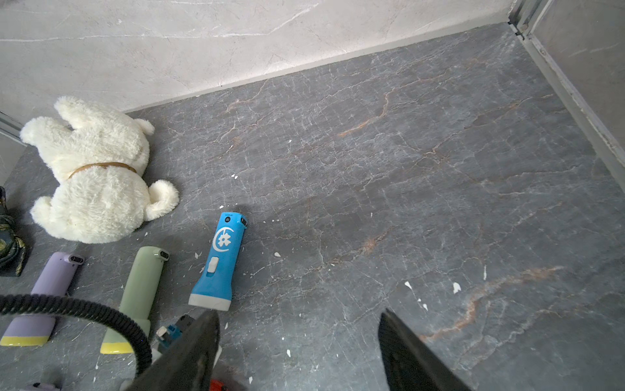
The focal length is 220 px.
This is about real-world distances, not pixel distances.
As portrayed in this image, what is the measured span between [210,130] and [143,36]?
0.204 m

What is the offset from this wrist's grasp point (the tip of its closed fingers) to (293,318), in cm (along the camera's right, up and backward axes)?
(-1.0, -8.5, -16.3)

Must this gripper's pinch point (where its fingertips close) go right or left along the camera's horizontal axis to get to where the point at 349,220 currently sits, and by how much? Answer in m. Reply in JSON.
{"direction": "right", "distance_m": 0.064}

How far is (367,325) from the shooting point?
238 millimetres

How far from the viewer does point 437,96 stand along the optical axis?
334mm

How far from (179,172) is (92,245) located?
18.8 cm

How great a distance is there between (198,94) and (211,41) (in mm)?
105

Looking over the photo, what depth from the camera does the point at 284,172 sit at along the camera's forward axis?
344 millimetres

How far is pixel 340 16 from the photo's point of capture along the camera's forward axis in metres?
0.385

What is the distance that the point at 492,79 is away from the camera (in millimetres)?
324

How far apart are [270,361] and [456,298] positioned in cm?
21.2

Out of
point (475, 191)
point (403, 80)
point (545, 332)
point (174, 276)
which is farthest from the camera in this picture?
point (403, 80)

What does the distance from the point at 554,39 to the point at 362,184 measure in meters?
0.387

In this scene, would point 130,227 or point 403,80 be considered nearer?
point 130,227

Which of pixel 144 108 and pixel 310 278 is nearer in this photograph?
pixel 310 278

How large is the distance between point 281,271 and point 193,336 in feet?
0.695

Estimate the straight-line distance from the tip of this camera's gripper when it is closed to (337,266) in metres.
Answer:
0.183

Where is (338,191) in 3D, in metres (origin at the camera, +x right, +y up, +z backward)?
(0.053, 0.006, -0.309)

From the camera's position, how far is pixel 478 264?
23.7 centimetres

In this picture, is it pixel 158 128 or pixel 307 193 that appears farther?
pixel 158 128

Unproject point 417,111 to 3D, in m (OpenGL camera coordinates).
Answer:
(0.177, 0.119, -0.331)

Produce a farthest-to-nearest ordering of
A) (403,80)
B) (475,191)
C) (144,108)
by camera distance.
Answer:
(144,108), (403,80), (475,191)

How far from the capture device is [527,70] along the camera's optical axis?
1.041ft

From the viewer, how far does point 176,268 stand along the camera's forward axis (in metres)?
0.322

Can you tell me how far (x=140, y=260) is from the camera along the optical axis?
11.90 inches

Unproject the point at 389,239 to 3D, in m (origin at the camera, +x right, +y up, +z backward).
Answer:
(0.109, -0.050, -0.268)

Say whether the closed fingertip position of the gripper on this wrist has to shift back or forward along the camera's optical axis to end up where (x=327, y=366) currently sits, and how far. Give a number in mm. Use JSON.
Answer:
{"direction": "forward", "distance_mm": 137}
